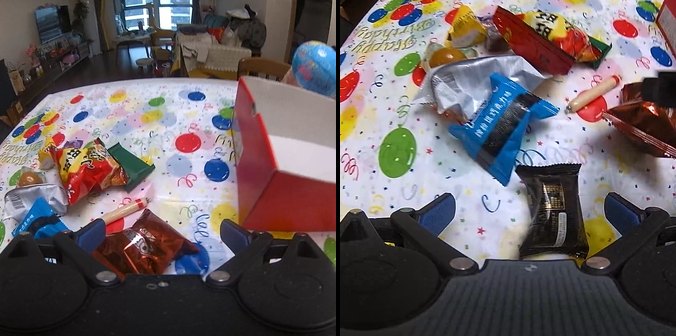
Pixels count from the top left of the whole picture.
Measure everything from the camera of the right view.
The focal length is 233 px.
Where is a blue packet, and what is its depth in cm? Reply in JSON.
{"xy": [498, 125], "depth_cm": 17.9}
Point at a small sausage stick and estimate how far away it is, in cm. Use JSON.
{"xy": [595, 94], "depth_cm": 23.8}
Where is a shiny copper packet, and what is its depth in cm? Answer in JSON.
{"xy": [647, 125], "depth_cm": 17.7}
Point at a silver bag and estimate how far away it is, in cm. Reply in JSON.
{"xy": [471, 78], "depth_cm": 20.8}
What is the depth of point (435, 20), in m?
0.300
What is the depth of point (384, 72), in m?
0.246
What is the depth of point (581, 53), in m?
0.231
